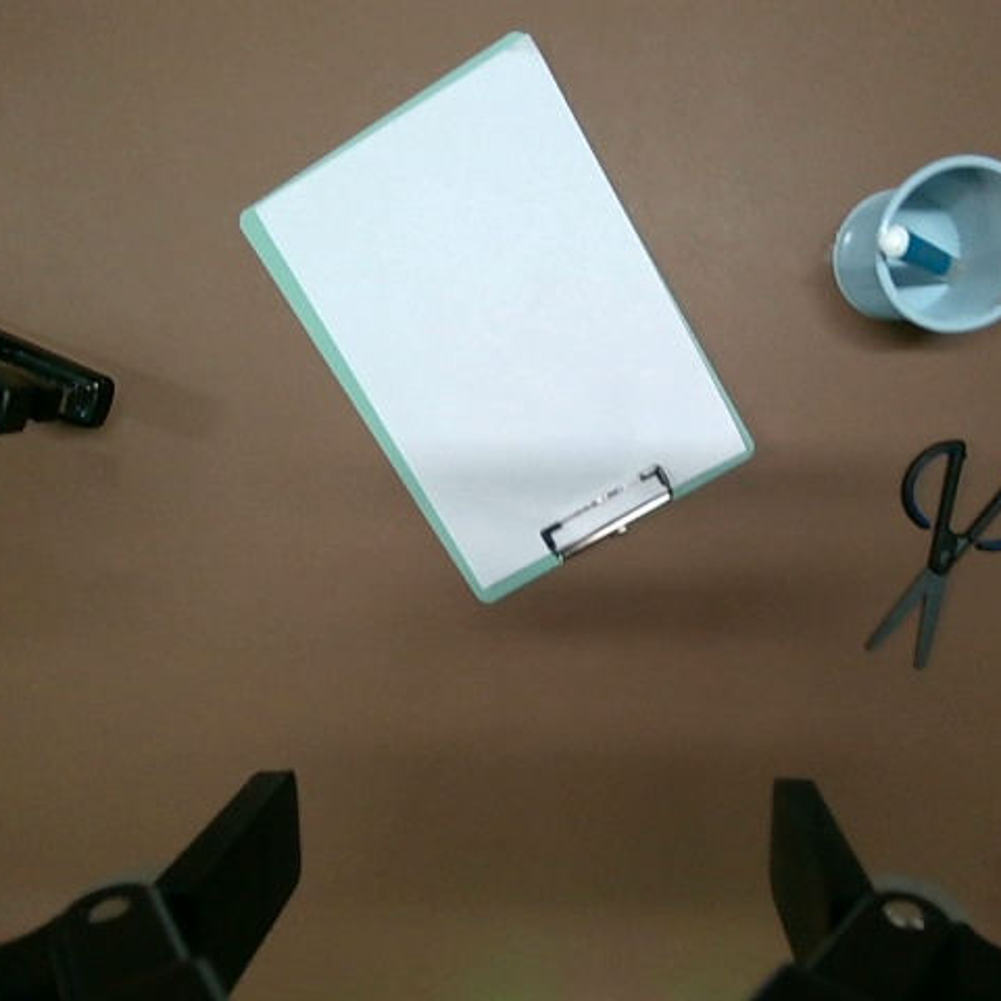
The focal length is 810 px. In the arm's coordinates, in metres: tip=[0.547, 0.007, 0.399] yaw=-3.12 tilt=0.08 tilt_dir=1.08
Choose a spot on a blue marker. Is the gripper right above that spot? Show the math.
Blue marker: at (897, 245)
Spot straight below the gripper: (595, 484)
Error right in the image ≈ 0.158 m
Error up in the image ≈ 0.143 m
Image right, in the arm's axes = (cos(yaw), sin(yaw)) = (cos(-3.12), sin(-3.12)) = (-1.000, -0.022)
Image up, in the arm's axes = (-sin(yaw), cos(yaw)) = (0.022, -1.000)
Move = error right × image right + error up × image up = 0.158 × (-1.000, -0.022) + 0.143 × (0.022, -1.000) = (-0.155, -0.146) m
Target = tip + move = (0.547, 0.007) + (-0.155, -0.146) = (0.392, -0.139) m
Length of the move = √((-0.155)² + (-0.146)²) = 0.213 m
Lined up (within 0.02 m)? 0.213 ≥ 0.02, so no
